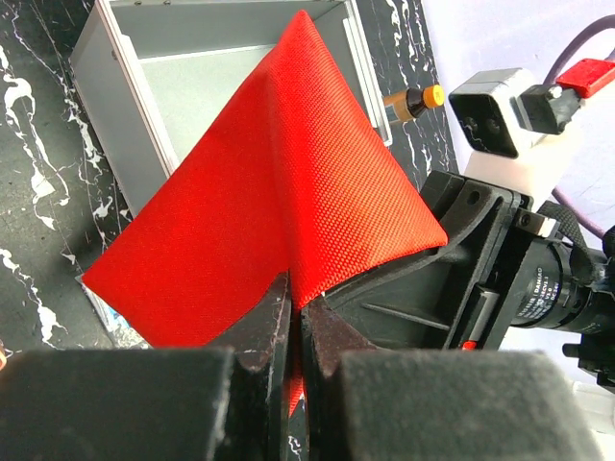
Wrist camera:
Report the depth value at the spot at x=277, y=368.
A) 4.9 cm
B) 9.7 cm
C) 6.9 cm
C
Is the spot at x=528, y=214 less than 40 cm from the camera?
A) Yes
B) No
A
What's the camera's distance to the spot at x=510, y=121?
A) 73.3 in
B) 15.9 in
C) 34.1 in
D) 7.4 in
D
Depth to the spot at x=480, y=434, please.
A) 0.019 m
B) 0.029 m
B
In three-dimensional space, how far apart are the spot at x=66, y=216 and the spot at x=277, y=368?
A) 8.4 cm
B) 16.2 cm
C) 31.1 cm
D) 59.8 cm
C
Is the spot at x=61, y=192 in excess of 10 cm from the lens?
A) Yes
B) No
A
